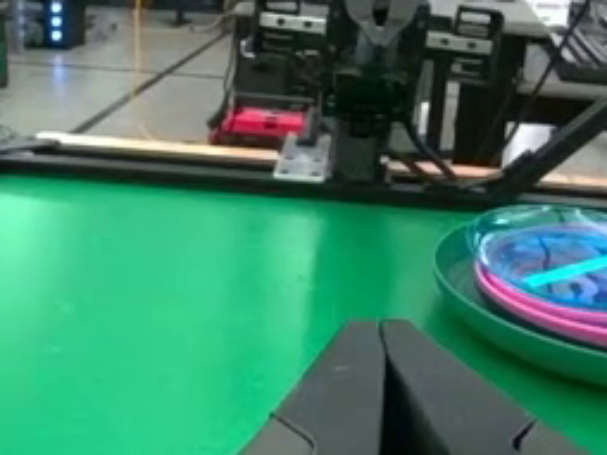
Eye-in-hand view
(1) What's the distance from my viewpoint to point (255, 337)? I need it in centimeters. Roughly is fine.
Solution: That's 49 cm.
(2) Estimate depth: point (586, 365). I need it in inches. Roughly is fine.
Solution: It's roughly 17 in from the lens.
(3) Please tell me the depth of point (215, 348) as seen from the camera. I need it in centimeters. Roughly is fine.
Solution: The camera is 47 cm from point (215, 348).
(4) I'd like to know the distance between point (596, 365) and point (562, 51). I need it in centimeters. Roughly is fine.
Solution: That's roughly 85 cm.
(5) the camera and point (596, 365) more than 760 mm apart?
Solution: No.
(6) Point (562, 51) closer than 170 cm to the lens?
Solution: Yes.
